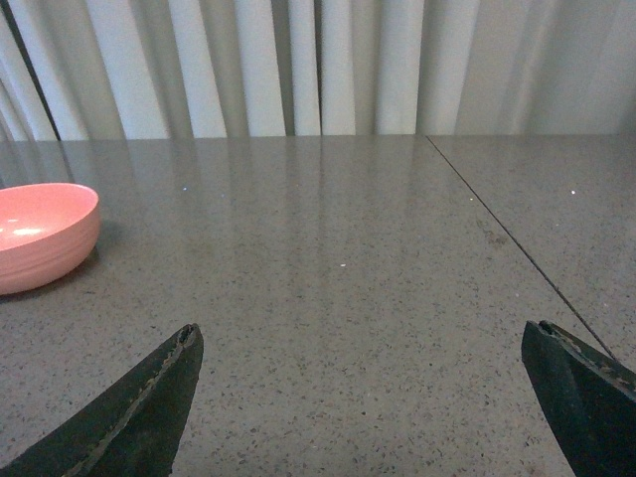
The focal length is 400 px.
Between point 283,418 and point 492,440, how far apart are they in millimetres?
108

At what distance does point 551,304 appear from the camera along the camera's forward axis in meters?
0.30

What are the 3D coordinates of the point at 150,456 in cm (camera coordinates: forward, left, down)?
(7.5, 3.2, 4.1)

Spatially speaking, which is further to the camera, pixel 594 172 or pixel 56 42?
pixel 56 42

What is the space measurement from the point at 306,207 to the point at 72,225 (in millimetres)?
232

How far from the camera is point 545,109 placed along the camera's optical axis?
2.328 ft

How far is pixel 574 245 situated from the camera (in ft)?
1.21

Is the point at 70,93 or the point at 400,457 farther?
the point at 70,93

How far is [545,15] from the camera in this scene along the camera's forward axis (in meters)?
0.63

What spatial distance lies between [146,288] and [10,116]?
596 mm

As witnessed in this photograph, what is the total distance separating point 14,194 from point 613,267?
20.94 inches

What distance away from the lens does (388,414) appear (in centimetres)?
21.3

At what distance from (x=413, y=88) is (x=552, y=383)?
0.66m

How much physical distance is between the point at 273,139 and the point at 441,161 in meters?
0.28

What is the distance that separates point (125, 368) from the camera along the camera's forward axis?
9.62 inches

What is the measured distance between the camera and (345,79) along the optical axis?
2.135 feet

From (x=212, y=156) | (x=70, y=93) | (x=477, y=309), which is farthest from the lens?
(x=70, y=93)

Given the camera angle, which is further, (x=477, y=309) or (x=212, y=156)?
(x=212, y=156)

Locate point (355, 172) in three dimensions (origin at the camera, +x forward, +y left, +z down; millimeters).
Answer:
(544, -50, -97)

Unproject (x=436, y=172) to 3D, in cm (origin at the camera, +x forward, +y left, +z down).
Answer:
(54.2, -16.2, -9.7)

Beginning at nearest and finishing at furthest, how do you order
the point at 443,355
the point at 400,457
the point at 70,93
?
1. the point at 400,457
2. the point at 443,355
3. the point at 70,93

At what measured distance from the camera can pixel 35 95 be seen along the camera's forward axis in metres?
0.67

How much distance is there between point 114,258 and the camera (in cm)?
35.3
